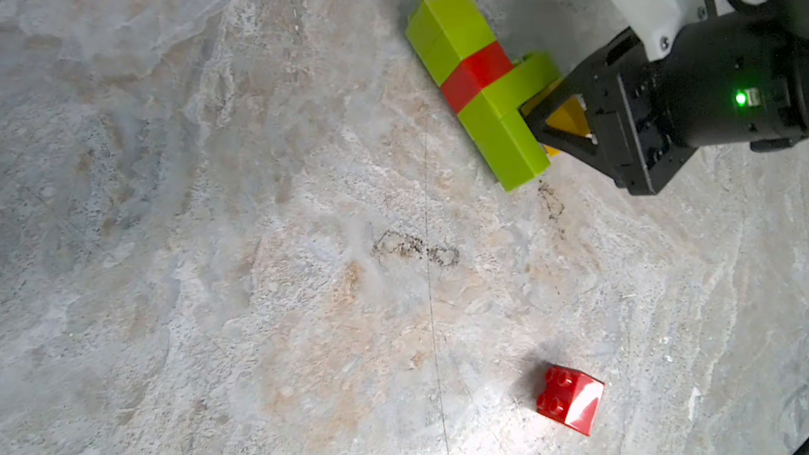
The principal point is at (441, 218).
Where would the giraffe be in the camera's coordinate system (x right, y down, z forward)? Give x, y, z in centimetres.
[2.8, -8.3, 28.6]
